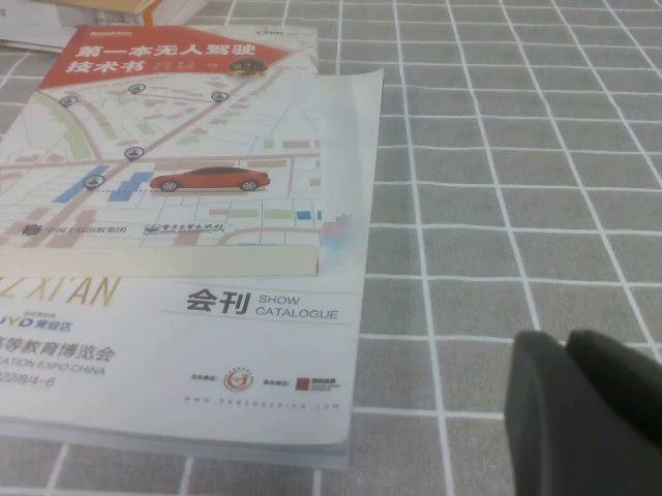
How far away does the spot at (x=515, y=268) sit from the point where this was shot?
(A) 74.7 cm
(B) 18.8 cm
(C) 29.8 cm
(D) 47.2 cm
C
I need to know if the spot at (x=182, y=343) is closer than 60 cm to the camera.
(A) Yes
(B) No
A
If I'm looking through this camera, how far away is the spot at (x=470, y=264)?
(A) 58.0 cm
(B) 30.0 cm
B
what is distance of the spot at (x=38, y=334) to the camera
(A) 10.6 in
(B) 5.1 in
A
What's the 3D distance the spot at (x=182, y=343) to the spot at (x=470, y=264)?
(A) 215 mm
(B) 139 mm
B
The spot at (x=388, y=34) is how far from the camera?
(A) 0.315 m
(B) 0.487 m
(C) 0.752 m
B
